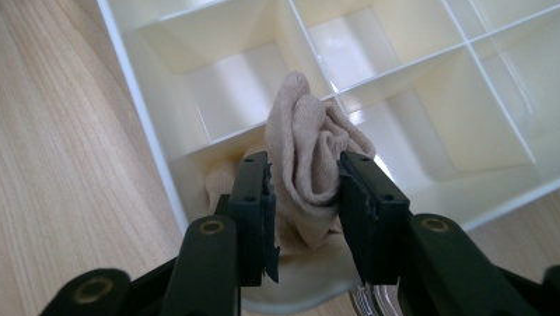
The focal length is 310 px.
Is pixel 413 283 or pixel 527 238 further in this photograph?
pixel 527 238

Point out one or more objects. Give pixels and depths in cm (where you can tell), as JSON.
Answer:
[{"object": "rolled beige sock", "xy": [311, 169], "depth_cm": 8.9}, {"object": "compartment tray", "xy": [132, 92]}]

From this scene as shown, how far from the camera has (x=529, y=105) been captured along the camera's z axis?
17.3cm

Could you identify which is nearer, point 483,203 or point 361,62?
point 483,203

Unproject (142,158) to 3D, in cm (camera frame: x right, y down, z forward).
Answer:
(-7.5, 0.0, 16.4)

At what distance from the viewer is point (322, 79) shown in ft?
0.421

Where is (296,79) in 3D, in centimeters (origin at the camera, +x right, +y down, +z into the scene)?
(0.5, -2.3, 8.9)

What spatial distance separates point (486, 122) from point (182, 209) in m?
0.132

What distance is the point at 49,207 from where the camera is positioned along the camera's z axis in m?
0.158

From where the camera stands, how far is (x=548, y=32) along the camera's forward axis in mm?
155

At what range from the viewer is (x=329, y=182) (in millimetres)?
87

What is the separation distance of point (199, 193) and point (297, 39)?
0.277 ft

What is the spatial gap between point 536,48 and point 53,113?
0.869ft

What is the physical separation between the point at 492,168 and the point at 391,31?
0.301ft

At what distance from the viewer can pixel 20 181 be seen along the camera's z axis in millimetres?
159

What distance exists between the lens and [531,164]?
12.1cm

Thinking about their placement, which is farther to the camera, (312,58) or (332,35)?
(332,35)

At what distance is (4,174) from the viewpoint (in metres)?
0.159
